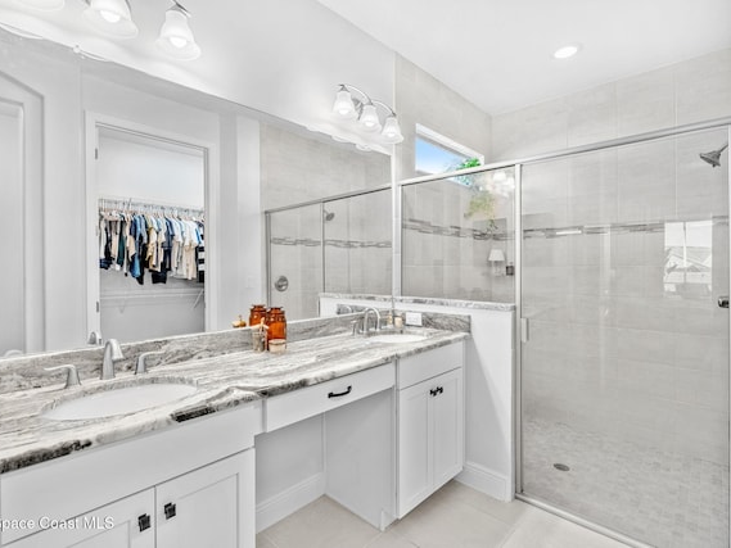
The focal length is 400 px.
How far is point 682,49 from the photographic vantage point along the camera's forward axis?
98.0 inches

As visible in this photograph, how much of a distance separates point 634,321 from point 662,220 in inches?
19.7

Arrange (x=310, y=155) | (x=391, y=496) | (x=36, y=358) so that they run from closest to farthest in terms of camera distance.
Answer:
1. (x=36, y=358)
2. (x=391, y=496)
3. (x=310, y=155)

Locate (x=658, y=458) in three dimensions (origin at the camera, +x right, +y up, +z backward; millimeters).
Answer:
(1453, -920, -2033)

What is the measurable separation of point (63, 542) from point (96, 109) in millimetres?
1252

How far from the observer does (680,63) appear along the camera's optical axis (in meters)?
2.60

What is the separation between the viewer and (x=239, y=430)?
1.13 meters

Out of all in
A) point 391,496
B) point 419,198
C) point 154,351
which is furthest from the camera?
point 419,198

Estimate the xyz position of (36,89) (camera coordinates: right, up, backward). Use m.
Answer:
(-1.01, 0.57, -1.18)

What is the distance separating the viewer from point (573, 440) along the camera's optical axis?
7.03 feet

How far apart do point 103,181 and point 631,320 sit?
7.78 feet

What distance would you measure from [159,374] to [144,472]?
0.46 metres

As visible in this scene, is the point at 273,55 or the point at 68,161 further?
the point at 273,55

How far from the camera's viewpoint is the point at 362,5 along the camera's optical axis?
2148 millimetres

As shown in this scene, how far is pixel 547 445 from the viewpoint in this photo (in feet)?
6.98

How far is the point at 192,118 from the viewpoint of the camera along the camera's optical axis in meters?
1.55

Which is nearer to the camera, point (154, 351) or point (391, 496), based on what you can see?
point (154, 351)

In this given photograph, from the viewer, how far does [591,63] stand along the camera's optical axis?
8.76 feet

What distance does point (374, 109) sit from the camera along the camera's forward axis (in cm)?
228

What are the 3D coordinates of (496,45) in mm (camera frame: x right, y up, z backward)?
(806, 1414, -2490)

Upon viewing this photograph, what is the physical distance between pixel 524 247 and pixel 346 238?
950 mm

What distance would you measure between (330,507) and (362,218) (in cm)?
154

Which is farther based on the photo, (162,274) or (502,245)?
(502,245)
